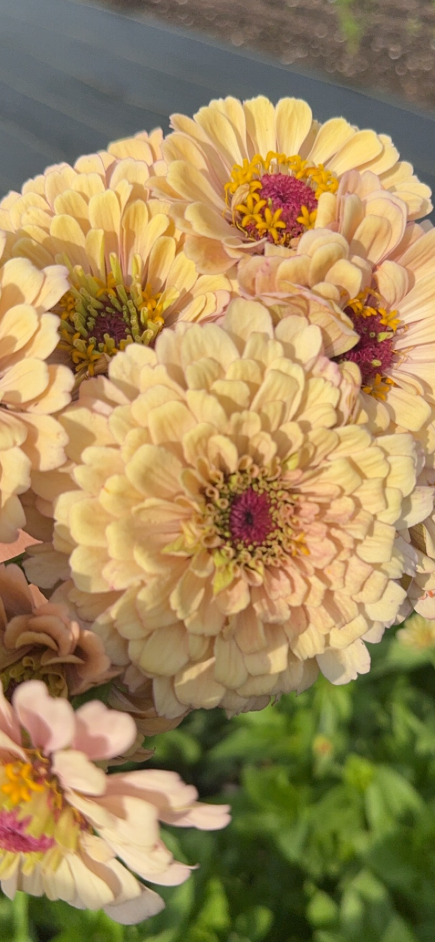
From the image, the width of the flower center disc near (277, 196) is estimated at 29 millimetres.
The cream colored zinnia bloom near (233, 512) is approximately 89 millimetres in width.
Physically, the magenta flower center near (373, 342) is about 26 millimetres in length.
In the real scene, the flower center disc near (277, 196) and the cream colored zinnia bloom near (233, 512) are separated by 85 millimetres, point to point.
